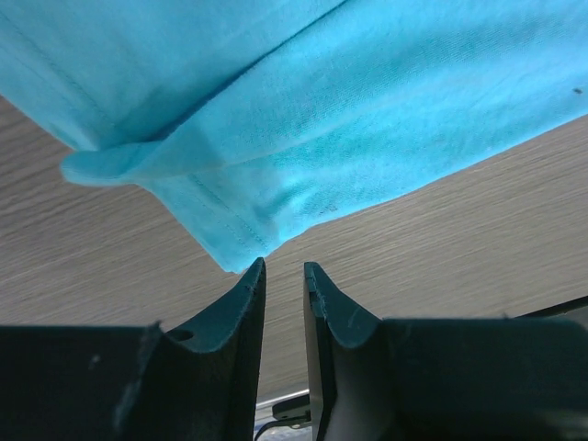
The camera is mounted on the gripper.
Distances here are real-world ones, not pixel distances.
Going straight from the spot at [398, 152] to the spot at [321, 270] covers 61 millimetres.
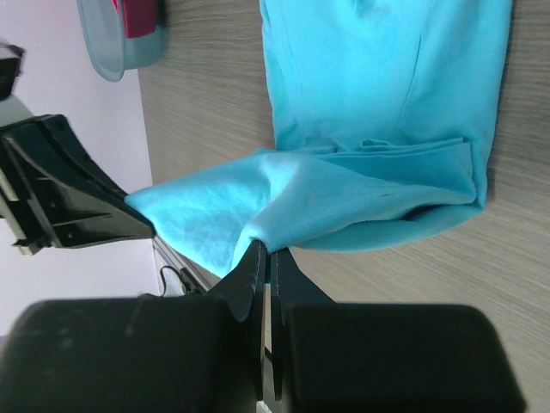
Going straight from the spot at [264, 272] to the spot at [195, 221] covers 153 millimetres.
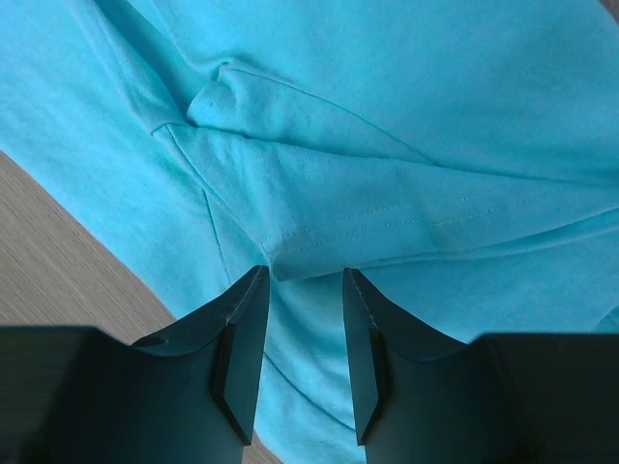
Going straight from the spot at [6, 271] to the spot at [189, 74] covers 162 millimetres.
